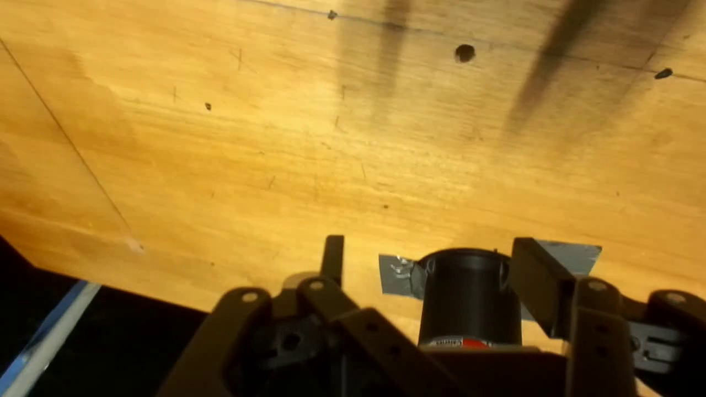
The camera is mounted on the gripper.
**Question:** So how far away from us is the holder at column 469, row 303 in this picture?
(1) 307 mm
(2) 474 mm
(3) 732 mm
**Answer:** (1) 307 mm

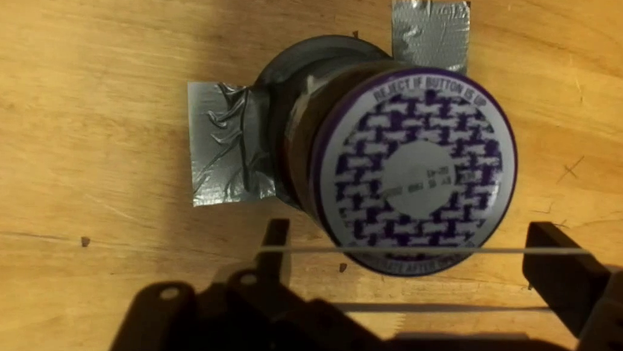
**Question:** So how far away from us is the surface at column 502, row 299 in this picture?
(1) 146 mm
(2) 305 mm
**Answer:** (2) 305 mm

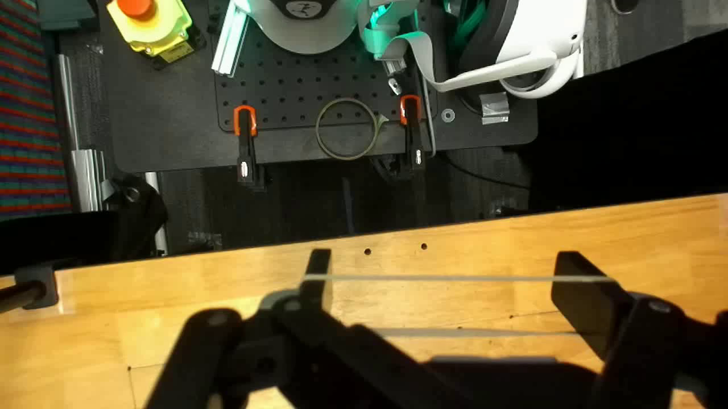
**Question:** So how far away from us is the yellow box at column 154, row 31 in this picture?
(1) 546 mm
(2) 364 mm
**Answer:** (1) 546 mm

